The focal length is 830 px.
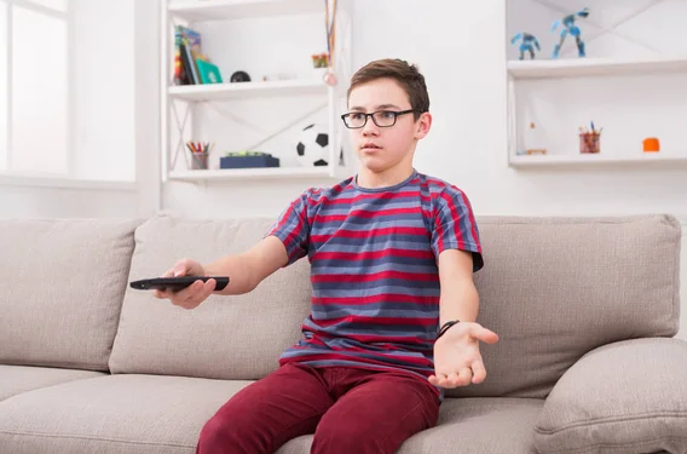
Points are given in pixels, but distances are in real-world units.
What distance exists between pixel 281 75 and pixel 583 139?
50.1 inches

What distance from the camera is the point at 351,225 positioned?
164 cm

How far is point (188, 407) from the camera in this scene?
1.55 metres

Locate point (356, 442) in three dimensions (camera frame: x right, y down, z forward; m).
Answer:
(0.02, 0.33, 1.26)

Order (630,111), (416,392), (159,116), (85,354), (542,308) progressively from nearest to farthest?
(416,392) → (542,308) → (85,354) → (630,111) → (159,116)

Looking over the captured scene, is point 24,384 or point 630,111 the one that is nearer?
point 24,384

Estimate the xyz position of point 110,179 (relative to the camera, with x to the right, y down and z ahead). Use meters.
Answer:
(-1.00, -0.20, 3.57)

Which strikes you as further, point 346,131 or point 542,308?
point 346,131

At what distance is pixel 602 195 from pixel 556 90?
436 mm

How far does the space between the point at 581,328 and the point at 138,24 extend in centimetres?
256

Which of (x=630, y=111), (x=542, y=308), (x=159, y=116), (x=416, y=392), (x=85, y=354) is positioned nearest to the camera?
(x=416, y=392)

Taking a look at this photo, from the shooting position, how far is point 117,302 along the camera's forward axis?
6.72ft

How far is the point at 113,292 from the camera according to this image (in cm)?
205

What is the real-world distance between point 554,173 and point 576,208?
0.51 ft

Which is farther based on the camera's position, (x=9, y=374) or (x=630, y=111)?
(x=630, y=111)

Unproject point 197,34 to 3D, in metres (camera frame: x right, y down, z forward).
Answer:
(-0.62, -0.81, 3.50)

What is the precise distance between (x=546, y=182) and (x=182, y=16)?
65.7 inches

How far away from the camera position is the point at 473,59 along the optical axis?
3.24 metres

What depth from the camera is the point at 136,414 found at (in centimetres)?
153

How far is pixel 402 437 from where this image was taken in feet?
4.37

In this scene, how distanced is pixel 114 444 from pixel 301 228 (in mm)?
543

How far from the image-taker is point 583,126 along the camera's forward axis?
3.12m

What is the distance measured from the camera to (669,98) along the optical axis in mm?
3027
